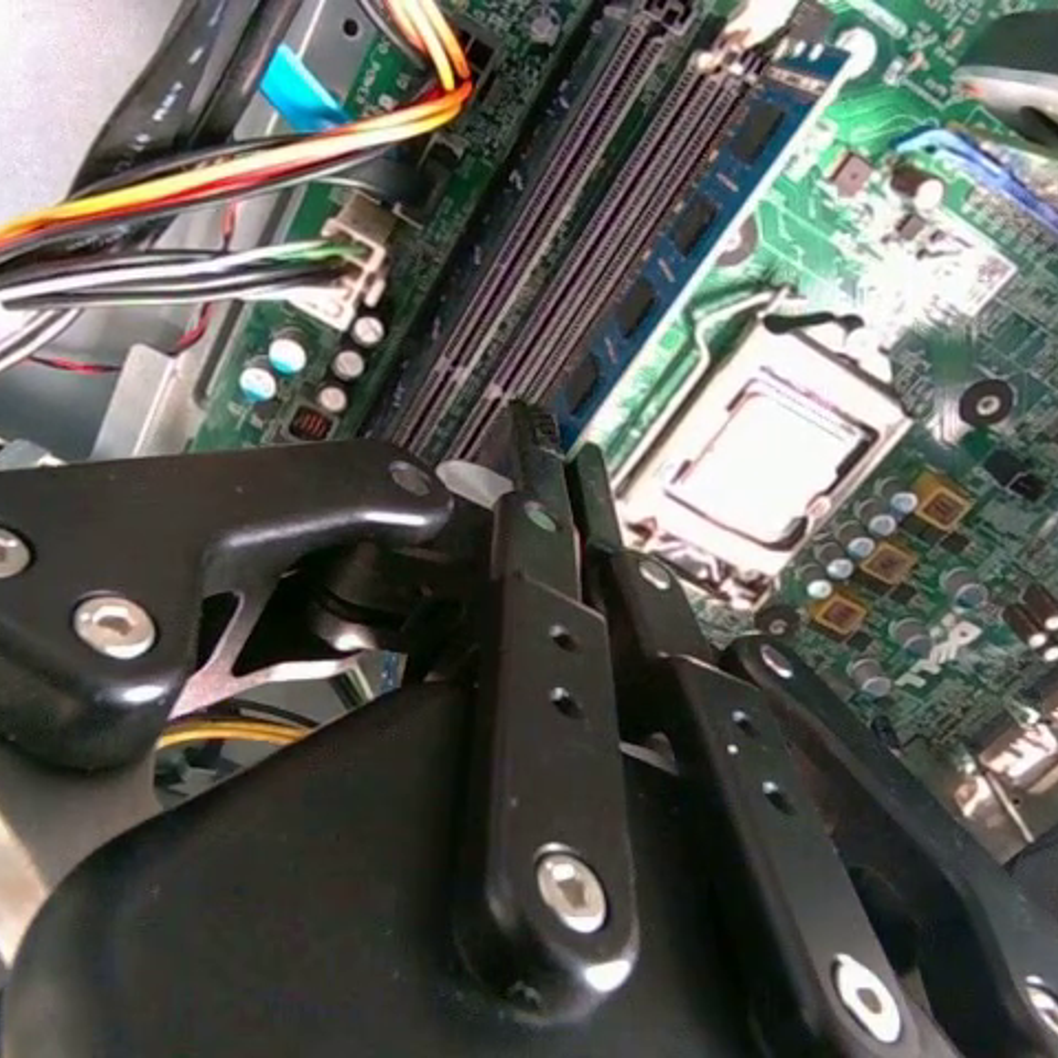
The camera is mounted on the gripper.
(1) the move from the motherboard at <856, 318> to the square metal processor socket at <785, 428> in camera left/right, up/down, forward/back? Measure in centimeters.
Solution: Left 1.2 cm, down 2.3 cm, forward 1.0 cm.
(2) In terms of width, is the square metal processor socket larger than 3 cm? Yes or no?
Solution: Yes.
